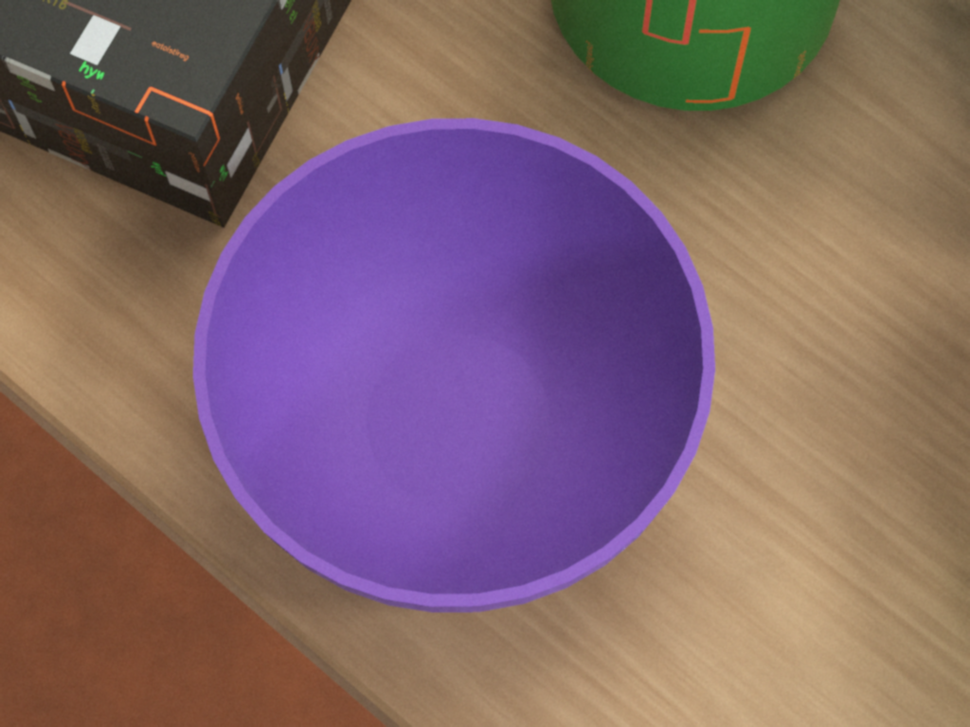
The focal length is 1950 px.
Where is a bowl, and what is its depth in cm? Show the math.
Location: (454, 364)
Opposite edges: (259, 203), (649, 522)
Apparent size = √((649 - 259)² + (522 - 203)²) = 504 px
Real size ≈ 12.9 cm
Distance from the camera = focal length · real size / apparent size = 1950 · 12.9 / 504 = 49.9 cm
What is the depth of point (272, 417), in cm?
51.9
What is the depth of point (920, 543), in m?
0.527
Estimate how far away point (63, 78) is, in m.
0.514
